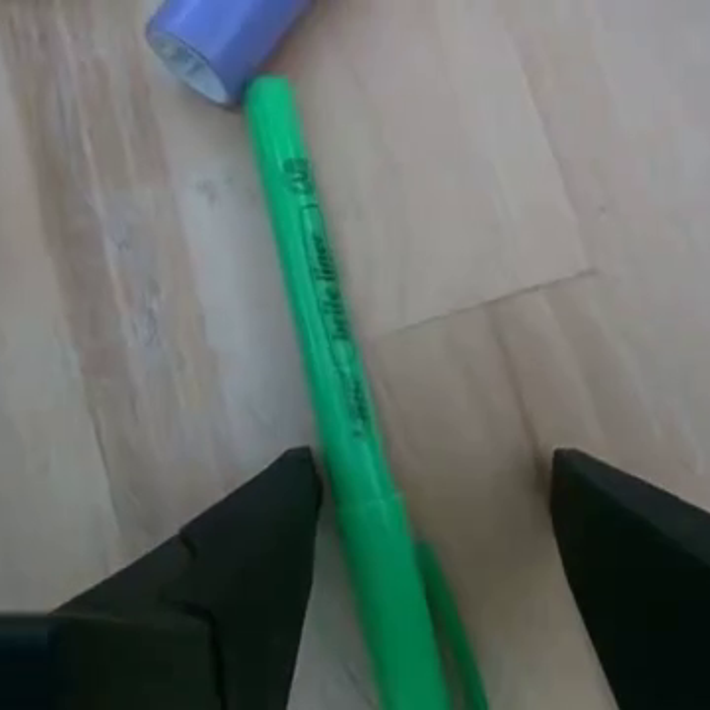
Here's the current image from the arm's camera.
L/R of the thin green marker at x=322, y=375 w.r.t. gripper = left
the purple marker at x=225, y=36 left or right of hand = left
